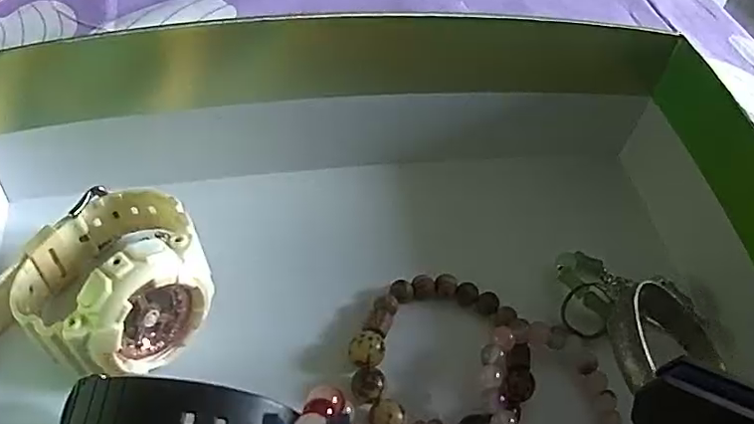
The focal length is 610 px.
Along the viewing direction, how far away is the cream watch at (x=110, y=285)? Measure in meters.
0.160 m
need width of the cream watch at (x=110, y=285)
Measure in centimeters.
5.9 cm
